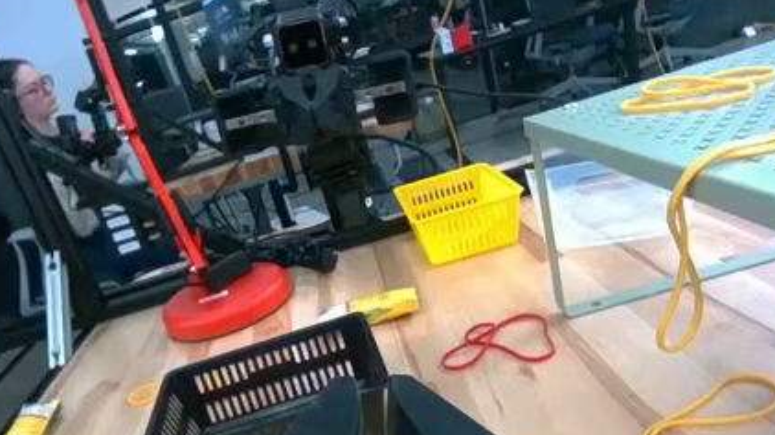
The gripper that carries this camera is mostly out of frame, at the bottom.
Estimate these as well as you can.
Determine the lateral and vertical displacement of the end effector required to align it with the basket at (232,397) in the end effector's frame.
Go 8.1cm left and 16.4cm down.

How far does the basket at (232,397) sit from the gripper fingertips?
Looks like 35.1cm.

